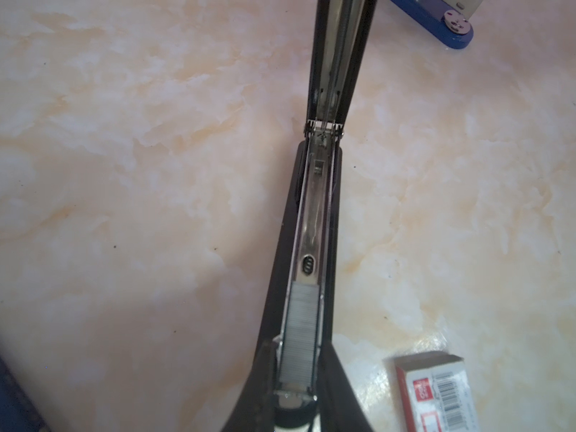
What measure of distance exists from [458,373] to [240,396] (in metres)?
0.14

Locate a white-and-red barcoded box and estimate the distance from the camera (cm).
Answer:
(436, 396), 13.4 cm

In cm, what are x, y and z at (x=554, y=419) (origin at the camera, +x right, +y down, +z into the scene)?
(17.0, 12.0, 14.8)

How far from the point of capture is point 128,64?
18.2 centimetres

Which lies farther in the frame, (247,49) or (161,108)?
(247,49)

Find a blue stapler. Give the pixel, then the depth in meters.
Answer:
[441,23], 0.226 meters

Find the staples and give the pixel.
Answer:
[300, 336]

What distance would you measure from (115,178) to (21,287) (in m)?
0.07

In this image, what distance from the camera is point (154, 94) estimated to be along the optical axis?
0.18m

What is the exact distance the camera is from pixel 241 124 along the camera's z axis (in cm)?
17.9

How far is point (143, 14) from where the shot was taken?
0.645ft

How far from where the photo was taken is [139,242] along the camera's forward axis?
150mm

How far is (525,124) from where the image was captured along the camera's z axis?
214mm

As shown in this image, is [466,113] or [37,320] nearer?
[37,320]

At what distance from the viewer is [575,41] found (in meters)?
0.26

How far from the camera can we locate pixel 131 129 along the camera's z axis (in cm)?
16.9

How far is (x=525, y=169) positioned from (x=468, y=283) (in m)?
0.12

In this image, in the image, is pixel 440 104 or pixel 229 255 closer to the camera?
pixel 229 255

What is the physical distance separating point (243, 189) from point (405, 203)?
4.68 inches

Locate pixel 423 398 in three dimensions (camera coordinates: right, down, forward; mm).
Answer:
(76, 96, 133)
